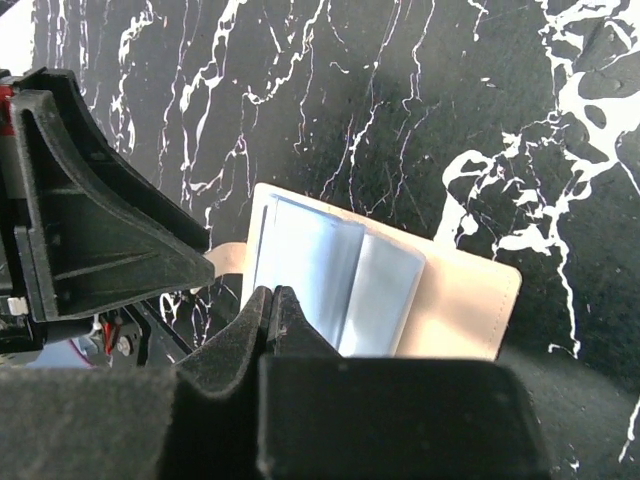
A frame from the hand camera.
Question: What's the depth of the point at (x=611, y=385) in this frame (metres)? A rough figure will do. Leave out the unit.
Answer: 0.16

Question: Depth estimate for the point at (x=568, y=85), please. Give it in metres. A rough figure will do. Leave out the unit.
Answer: 0.16

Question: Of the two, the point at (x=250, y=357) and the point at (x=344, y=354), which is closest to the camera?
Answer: point at (x=250, y=357)

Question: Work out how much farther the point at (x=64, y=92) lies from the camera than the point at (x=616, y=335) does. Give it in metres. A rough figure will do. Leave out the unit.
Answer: 0.04

